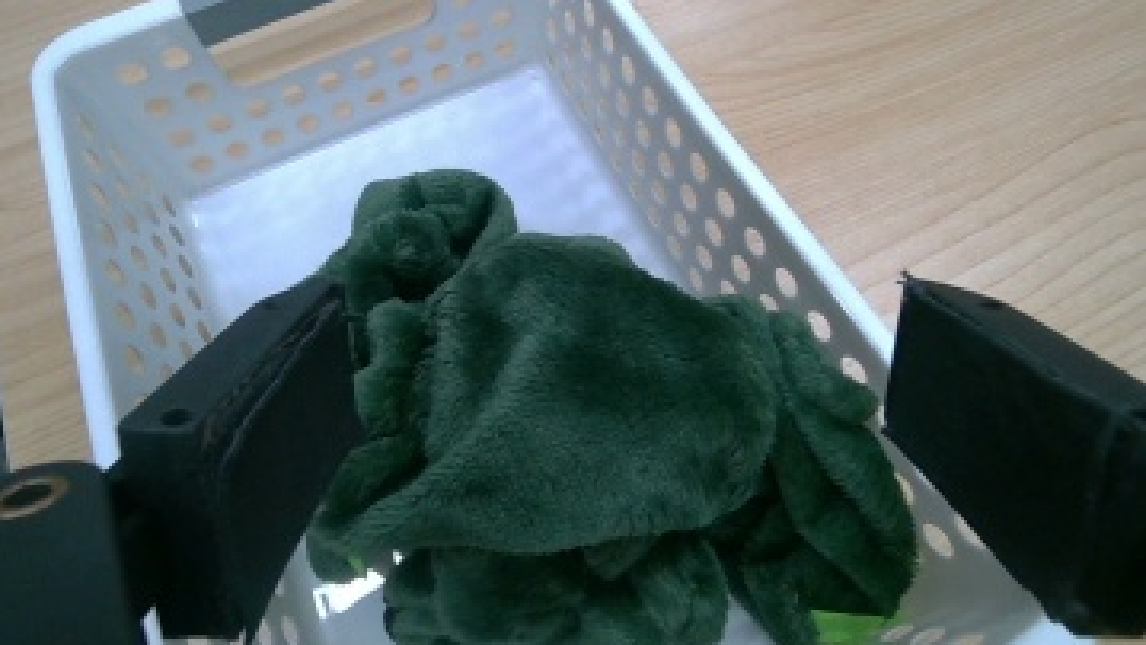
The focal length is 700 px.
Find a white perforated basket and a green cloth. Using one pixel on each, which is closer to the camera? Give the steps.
White perforated basket: pixel (209, 170), depth ≈ 26.2 cm
Green cloth: pixel (617, 467), depth ≈ 13.3 cm
Depths: 13.3 < 26.2
Closer: green cloth
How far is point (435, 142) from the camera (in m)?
0.278
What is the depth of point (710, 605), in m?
0.173
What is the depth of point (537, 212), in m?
0.263
